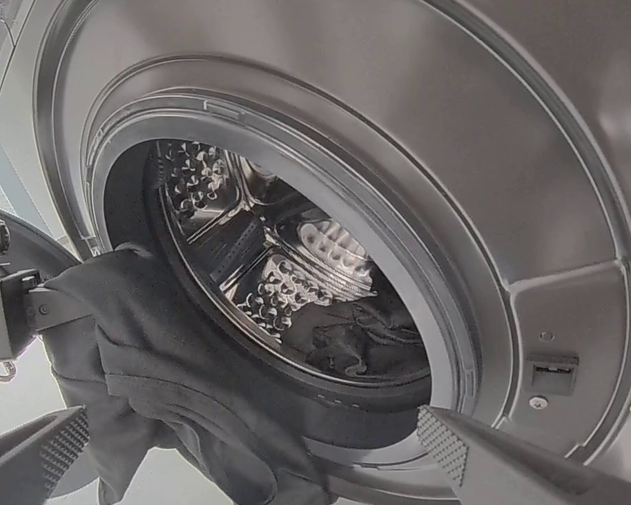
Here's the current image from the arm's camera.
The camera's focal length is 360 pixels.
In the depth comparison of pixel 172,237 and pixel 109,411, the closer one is pixel 109,411.
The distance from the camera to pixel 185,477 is 637 mm.
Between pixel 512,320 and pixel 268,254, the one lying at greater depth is pixel 268,254.
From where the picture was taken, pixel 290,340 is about 428 mm away.
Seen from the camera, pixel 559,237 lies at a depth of 105 mm.
